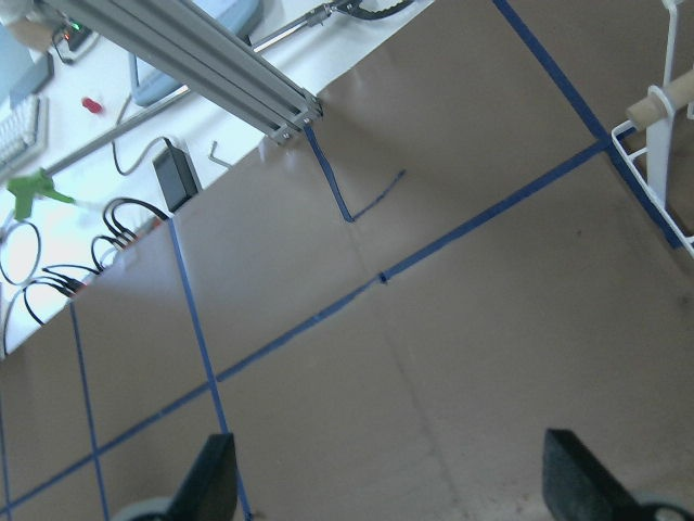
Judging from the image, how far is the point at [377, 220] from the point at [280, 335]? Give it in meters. 0.170 m.
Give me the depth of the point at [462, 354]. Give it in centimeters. 45.4 cm.
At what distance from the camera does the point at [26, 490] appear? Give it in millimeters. 769 mm.
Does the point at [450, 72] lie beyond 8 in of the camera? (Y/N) Y.
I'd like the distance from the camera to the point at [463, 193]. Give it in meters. 0.481 m.
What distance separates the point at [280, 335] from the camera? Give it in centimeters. 56.4 cm.
